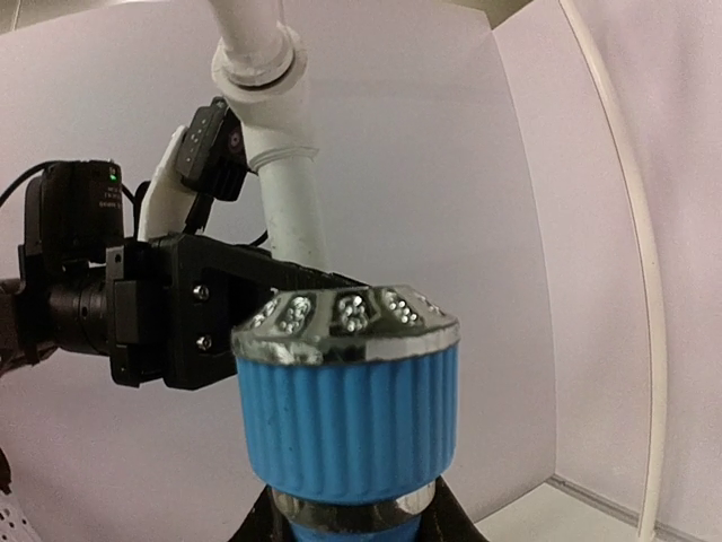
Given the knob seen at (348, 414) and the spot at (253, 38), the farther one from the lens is the spot at (253, 38).
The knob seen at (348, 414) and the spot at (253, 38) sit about 11.5 centimeters from each other.
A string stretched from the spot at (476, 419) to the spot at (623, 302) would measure 31.1 centimeters.
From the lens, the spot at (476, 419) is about 60.7 centimeters away.
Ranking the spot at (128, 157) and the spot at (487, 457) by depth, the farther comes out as the spot at (487, 457).
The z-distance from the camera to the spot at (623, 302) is 50.9 centimeters.
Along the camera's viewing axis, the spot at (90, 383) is 41.6 centimeters out.
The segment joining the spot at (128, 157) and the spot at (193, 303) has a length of 39.4 centimeters.
